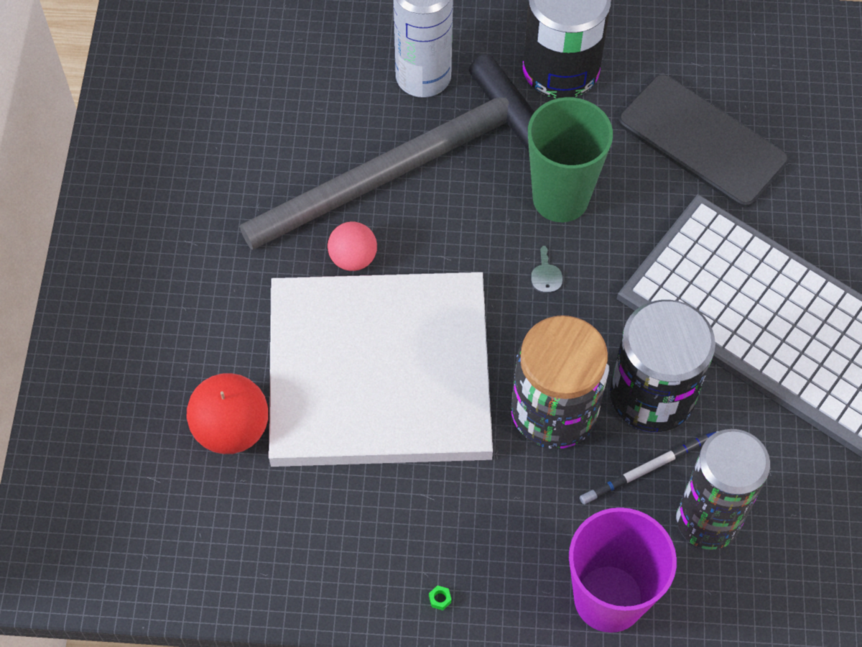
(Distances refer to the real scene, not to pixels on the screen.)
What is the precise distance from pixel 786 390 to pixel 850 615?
197 millimetres

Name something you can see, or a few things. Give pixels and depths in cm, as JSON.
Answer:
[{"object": "nut", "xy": [441, 591], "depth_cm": 127.4}, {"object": "cup", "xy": [567, 144], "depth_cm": 142.2}]

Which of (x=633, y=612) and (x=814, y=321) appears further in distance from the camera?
(x=814, y=321)

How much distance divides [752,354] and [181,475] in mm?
499

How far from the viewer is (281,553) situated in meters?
1.294

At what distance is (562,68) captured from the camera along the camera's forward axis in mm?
1456

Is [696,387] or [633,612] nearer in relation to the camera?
[633,612]

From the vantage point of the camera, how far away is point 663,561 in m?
1.212

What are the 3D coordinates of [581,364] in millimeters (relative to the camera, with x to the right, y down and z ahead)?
(119, 32, 1248)

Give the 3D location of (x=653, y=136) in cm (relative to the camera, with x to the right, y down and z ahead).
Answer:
(20.8, -17.4, 147.3)

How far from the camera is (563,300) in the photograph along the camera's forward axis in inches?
55.23

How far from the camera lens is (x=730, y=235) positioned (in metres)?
1.415

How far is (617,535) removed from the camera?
124.0 cm

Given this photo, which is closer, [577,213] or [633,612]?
[633,612]

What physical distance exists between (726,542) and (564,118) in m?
0.394

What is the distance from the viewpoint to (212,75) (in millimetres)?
1514

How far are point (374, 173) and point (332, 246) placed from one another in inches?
3.54

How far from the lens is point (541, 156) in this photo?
1.345m
